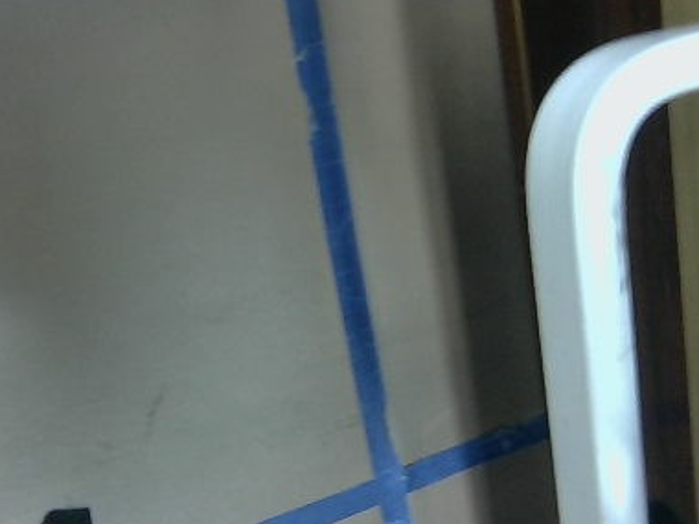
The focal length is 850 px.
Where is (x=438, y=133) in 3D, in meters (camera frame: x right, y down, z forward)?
(0.029, -0.042, 0.276)

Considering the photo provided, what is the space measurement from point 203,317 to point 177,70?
0.074m

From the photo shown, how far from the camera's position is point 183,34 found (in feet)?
0.779

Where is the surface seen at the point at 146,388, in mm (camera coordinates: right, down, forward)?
(-61, 38, 255)

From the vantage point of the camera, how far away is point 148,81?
236mm

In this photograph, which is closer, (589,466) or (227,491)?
(589,466)

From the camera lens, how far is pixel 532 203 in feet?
0.483

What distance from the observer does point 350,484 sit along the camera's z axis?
289 millimetres

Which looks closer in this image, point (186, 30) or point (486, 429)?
point (186, 30)

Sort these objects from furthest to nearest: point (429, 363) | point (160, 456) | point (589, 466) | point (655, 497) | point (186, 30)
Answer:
point (429, 363), point (160, 456), point (186, 30), point (655, 497), point (589, 466)

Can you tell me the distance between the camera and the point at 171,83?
0.784 ft

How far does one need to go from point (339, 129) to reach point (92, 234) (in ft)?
0.265

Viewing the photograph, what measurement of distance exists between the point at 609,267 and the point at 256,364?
14.8 cm

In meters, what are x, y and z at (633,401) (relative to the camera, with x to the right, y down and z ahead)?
(0.046, 0.023, 0.145)

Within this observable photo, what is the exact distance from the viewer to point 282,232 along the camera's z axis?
26.2 cm

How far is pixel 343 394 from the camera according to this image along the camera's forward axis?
28.1cm

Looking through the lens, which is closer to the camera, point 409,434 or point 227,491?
point 227,491

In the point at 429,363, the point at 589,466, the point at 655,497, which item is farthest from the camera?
the point at 429,363

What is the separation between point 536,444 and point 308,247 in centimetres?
11.7

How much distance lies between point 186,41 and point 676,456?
0.164 meters

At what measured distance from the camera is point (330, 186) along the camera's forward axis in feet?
0.868

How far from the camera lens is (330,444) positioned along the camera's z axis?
28.3 cm

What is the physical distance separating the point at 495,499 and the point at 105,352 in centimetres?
15.1
